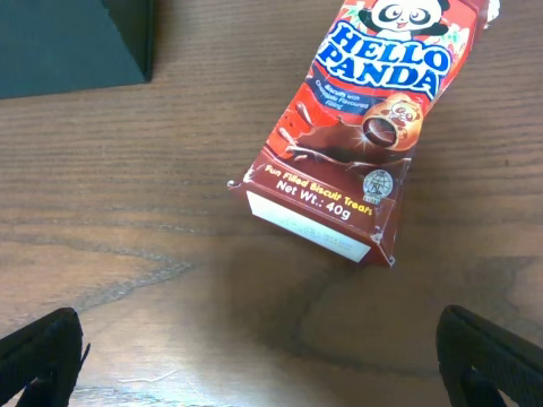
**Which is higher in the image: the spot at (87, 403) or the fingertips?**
The fingertips.

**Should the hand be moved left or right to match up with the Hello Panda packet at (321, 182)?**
Right.

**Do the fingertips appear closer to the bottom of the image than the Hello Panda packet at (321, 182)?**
Yes.

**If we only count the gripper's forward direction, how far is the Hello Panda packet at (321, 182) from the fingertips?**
0.060m.

